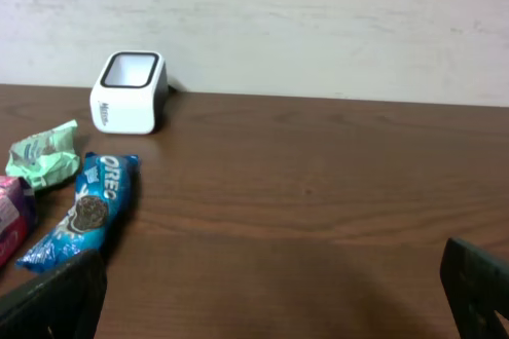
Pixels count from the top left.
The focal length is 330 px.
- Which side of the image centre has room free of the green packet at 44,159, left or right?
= right
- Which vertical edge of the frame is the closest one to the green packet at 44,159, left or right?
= left
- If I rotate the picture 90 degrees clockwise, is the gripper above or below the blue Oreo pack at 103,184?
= below
